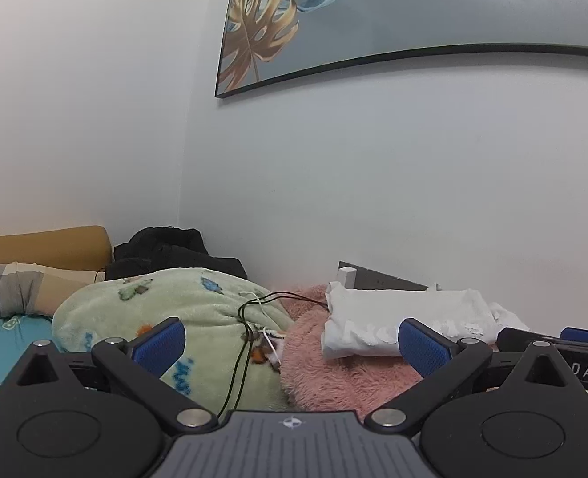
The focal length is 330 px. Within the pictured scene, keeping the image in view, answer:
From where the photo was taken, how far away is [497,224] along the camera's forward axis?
0.522 metres

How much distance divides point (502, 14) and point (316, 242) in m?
0.695

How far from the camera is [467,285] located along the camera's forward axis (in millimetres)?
570

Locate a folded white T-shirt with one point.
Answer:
(371, 317)

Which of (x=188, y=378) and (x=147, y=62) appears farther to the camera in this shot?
(x=147, y=62)

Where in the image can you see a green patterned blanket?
(165, 309)

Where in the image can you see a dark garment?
[170, 252]

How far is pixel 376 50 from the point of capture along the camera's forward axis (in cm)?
64.5

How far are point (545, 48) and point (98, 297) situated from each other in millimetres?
991

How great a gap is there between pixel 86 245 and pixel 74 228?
0.323 feet

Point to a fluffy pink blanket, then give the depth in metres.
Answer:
[348,376], 0.420 metres

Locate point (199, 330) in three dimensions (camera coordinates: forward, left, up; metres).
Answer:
(0.554, 0.167, -0.160)

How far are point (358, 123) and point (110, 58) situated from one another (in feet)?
3.597

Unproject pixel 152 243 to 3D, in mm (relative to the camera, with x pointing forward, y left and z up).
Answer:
(1165, 528, -17)

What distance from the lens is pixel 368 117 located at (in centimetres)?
71.5

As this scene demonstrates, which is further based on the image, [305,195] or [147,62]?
[147,62]

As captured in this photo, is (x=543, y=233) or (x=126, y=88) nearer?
(x=543, y=233)

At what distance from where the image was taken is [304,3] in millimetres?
795

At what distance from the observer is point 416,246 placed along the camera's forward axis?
2.128 ft

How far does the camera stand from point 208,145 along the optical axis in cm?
120.9

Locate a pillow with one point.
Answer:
(1, 292)

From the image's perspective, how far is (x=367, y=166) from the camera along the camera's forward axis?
2.384 feet

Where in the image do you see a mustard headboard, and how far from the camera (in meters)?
(23,247), 0.948 meters
